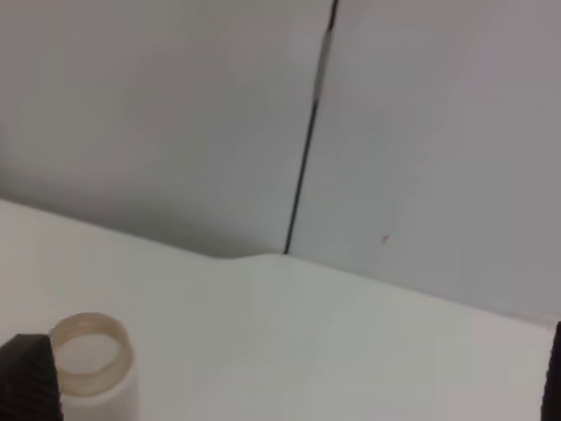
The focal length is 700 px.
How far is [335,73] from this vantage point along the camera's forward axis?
43.6 centimetres

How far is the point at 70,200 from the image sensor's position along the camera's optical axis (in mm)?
573

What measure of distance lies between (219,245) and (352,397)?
0.568 ft

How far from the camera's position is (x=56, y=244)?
53.7 centimetres

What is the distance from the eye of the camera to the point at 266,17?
1.380ft

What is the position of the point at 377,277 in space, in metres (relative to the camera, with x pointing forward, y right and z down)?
(0.554, 0.077, 0.054)

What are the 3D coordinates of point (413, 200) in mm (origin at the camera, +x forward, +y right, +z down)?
(492, 94, -7)

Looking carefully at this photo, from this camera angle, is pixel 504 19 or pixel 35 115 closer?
pixel 504 19

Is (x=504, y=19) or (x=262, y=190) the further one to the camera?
(x=262, y=190)

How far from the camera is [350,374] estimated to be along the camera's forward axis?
0.477 m

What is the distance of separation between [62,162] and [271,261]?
0.180 meters

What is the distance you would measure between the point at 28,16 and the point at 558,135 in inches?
13.60

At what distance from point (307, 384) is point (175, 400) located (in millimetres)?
88

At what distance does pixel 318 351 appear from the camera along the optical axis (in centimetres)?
48.7

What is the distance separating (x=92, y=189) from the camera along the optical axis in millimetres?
559

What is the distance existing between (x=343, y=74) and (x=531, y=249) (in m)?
0.191

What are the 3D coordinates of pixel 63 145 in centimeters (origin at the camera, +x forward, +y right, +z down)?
(53.4, -16.5, -4.9)

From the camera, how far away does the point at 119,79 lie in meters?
0.478

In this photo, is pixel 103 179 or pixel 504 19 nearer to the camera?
pixel 504 19

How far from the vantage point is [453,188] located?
1.570 ft

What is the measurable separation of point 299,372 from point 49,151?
0.256 metres
